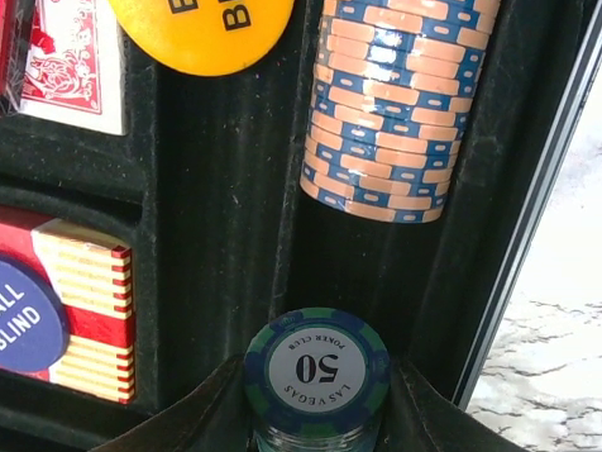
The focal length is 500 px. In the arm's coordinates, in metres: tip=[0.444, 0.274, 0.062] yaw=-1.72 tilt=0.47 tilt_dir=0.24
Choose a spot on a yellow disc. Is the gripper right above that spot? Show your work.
Yellow disc: at (202, 34)
Going straight down, the gripper lands at: (323, 366)
Gap right in the image ≈ -0.033 m
Gap up in the image ≈ 0.090 m
Image right, in the arm's axes = (cos(yaw), sin(yaw)) = (cos(-1.72), sin(-1.72)) = (-0.149, -0.989)
Image up, in the arm's axes = (-sin(yaw), cos(yaw)) = (0.989, -0.149)
Move = gap right · image right + gap up · image up = -0.033 · (-0.149, -0.989) + 0.090 · (0.989, -0.149) = (0.094, 0.019) m
Goal = tip + move = (0.444, 0.274) + (0.094, 0.019) = (0.538, 0.293) m
Length of the move = √(0.094² + 0.019²) = 0.096 m
Lined up (within 0.02 m)? 0.096 ≥ 0.02, so no
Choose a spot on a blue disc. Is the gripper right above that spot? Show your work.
Blue disc: at (5, 310)
Going straight down, the gripper lands at: (323, 366)
Gap right in the image ≈ -0.118 m
Gap up in the image ≈ 0.006 m
Image right, in the arm's axes = (cos(yaw), sin(yaw)) = (cos(-1.72), sin(-1.72)) = (-0.149, -0.989)
Image up, in the arm's axes = (-sin(yaw), cos(yaw)) = (0.989, -0.149)
Move = gap right · image right + gap up · image up = -0.118 · (-0.149, -0.989) + 0.006 · (0.989, -0.149) = (0.024, 0.116) m
Goal = tip + move = (0.444, 0.274) + (0.024, 0.116) = (0.468, 0.390) m
Length of the move = √(0.024² + 0.116²) = 0.118 m
Lined up (within 0.02 m)? 0.118 ≥ 0.02, so no
